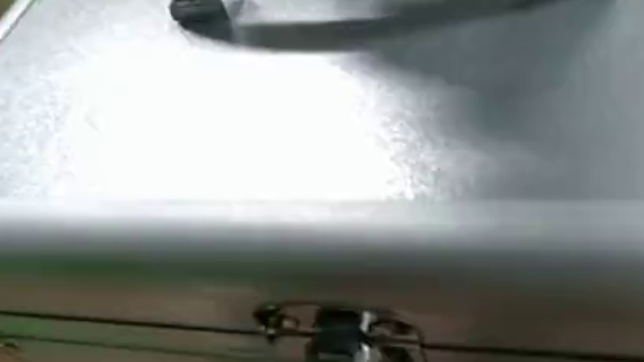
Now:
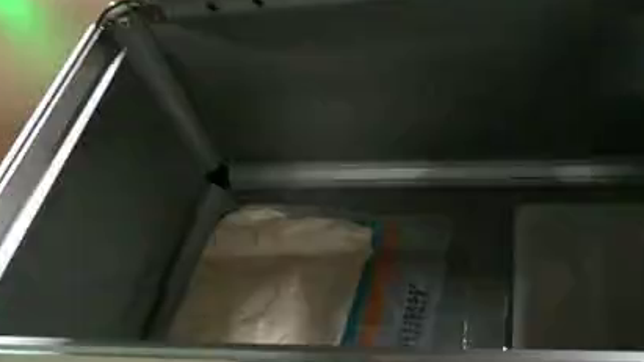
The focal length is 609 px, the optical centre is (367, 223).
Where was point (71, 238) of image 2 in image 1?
hidden
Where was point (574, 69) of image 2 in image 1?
hidden
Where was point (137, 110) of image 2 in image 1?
hidden
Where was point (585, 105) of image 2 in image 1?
hidden
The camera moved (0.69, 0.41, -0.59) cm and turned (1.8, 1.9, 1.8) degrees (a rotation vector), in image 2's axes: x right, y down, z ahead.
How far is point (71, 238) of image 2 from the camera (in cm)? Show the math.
Same point in image 1: hidden, so can't triangulate
Depth ≈ 22.5 cm
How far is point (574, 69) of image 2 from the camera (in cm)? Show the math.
Same point in image 1: hidden, so can't triangulate
Depth ≈ 25.2 cm
